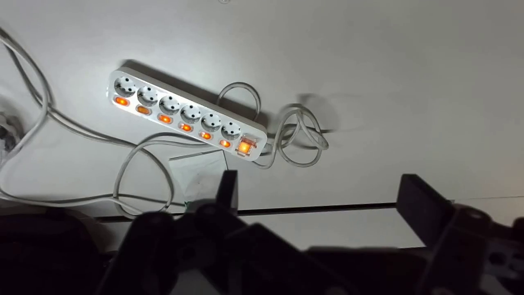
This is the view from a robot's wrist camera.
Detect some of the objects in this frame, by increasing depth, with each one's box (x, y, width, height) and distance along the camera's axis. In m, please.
1. white cable: [0, 32, 50, 131], 0.539 m
2. white power strip: [107, 67, 160, 94], 0.558 m
3. white cable: [113, 132, 95, 87], 0.639 m
4. white cable: [253, 106, 76, 63], 0.677 m

